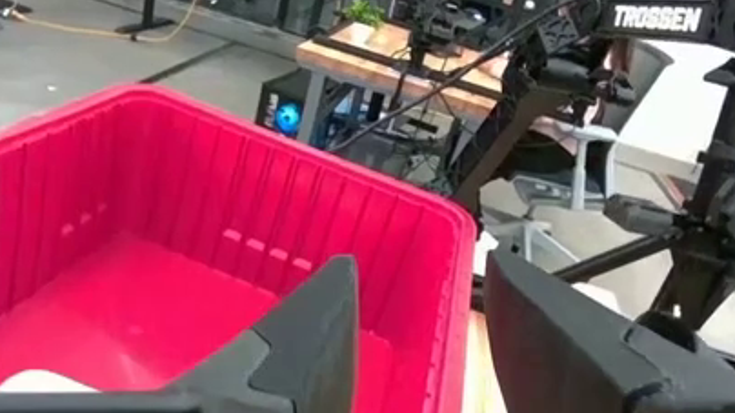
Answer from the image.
Prompt: how far the spot at pixel [2, 66] from the spot at pixel [435, 28]
(in centimetres) Just the number.
Response: 266

Prompt: So how far away from us is the spot at pixel [566, 228] in this picture (centimetres)? Just the number.
Response: 328

Prompt: Which one is deeper in the image, the spot at pixel [119, 190] or the spot at pixel [657, 168]?
Response: spot at pixel [657, 168]

